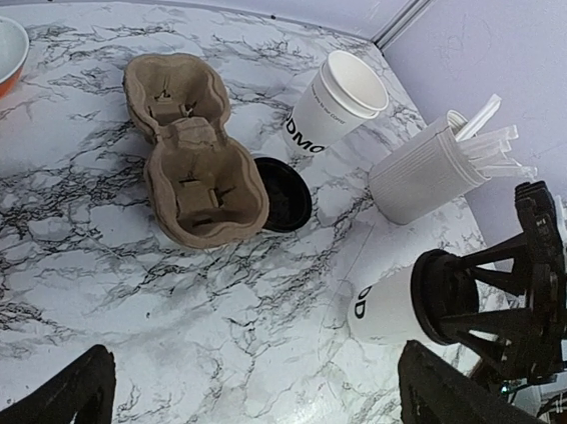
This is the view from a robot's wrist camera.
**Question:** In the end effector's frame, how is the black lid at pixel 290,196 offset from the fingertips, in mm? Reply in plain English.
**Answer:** The gripper should go 42mm right, 82mm down and 292mm forward.

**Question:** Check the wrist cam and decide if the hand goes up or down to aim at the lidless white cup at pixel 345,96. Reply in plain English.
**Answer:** Up.

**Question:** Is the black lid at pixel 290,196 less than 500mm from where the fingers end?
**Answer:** Yep

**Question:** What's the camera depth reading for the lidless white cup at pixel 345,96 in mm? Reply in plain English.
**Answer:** 334mm, roughly.

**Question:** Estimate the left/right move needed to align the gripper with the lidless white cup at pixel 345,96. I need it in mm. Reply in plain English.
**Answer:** 95mm right, roughly.

